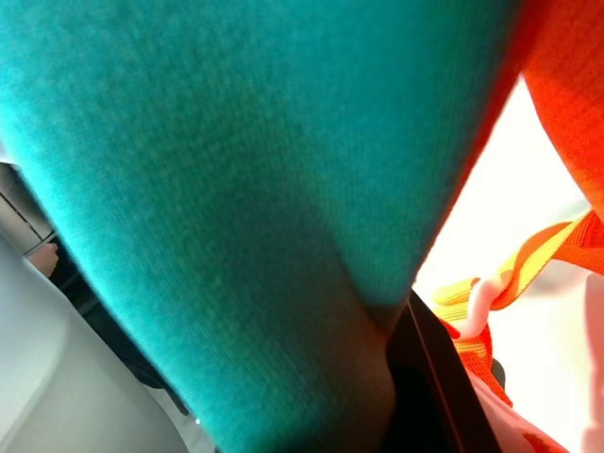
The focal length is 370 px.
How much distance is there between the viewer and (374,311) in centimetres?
6.2

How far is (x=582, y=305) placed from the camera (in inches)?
8.60

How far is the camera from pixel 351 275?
0.200 feet
